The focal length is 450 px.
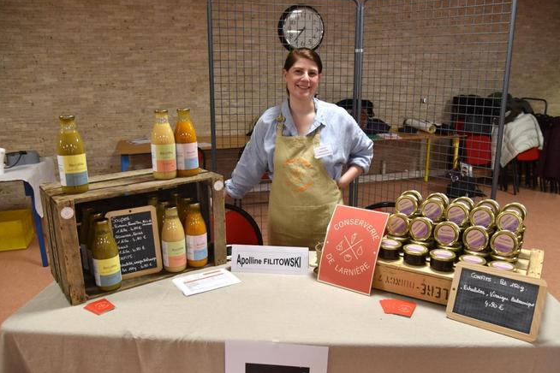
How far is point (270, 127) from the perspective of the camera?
2.02 metres

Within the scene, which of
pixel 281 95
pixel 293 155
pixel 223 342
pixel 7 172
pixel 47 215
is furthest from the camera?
pixel 281 95

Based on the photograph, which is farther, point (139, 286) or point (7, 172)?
point (7, 172)

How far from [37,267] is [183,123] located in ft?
9.27

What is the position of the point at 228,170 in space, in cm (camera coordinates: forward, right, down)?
(573, -66, -20)

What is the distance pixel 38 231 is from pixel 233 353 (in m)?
2.98

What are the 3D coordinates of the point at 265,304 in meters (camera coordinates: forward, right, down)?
(1.36, -0.05, 0.36)

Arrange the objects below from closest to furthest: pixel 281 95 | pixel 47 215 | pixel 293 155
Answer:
pixel 47 215, pixel 293 155, pixel 281 95

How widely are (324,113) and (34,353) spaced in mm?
1401

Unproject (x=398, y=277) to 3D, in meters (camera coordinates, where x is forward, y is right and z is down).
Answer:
(1.38, 0.37, 0.28)

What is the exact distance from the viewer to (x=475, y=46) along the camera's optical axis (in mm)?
6356

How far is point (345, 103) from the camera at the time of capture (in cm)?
562

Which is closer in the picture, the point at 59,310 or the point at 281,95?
the point at 59,310

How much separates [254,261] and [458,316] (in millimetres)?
692

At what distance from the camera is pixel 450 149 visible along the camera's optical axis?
6.39 m

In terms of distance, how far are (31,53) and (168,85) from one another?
1.38 metres

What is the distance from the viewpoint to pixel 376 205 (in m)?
2.28

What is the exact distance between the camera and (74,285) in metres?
1.35

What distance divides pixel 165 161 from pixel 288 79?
28.0 inches

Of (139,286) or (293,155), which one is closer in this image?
(139,286)

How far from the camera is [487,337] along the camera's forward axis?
118 cm

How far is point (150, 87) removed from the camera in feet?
16.9

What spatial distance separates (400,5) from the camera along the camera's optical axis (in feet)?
18.6
